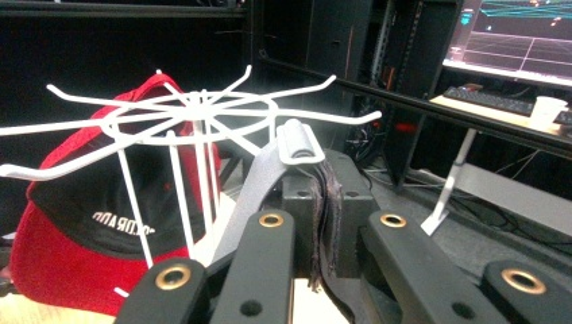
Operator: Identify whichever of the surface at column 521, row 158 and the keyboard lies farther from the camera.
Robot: The surface at column 521, row 158.
